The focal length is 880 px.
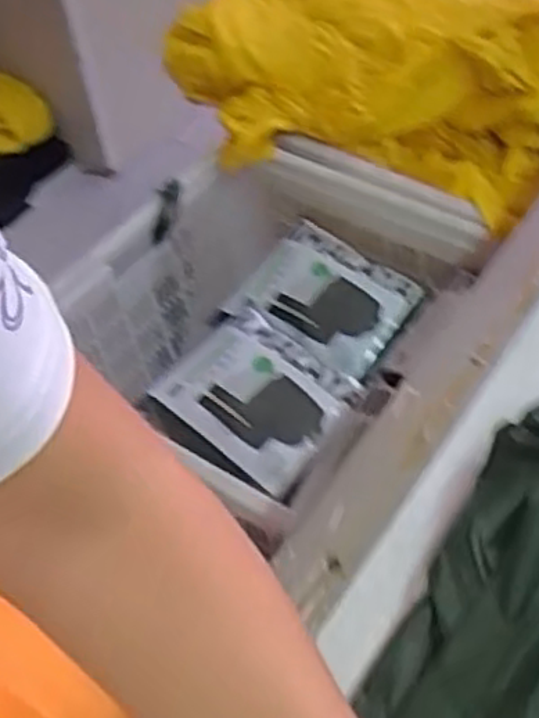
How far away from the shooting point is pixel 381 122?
4.642 feet

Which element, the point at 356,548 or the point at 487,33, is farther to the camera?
the point at 487,33

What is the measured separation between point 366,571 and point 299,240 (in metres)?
0.957

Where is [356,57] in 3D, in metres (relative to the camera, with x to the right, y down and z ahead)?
(0.145, -0.501, 1.425)

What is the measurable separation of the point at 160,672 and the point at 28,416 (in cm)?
12.3

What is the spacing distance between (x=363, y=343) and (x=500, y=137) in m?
0.450

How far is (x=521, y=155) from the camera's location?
1.409m

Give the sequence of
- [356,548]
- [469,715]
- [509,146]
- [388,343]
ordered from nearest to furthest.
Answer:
[469,715] < [356,548] < [388,343] < [509,146]

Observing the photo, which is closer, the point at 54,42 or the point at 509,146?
the point at 509,146

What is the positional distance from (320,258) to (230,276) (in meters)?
0.281

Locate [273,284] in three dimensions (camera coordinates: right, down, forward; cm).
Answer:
(0.7, -11.9, 139.9)

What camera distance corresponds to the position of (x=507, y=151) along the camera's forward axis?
4.640 ft

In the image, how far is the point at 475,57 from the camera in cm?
141.6

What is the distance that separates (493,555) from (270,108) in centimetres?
107.3

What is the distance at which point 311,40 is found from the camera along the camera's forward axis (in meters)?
1.427

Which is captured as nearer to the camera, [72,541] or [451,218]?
[72,541]

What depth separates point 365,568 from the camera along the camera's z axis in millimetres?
518

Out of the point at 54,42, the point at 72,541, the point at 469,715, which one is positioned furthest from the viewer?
the point at 54,42

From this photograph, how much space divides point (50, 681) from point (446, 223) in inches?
38.03

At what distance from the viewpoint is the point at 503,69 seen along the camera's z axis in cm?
138.8

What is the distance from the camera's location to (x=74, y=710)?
538mm

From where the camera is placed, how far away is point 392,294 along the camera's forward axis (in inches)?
52.93

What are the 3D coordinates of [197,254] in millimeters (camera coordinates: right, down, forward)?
(-132, -193, 1618)
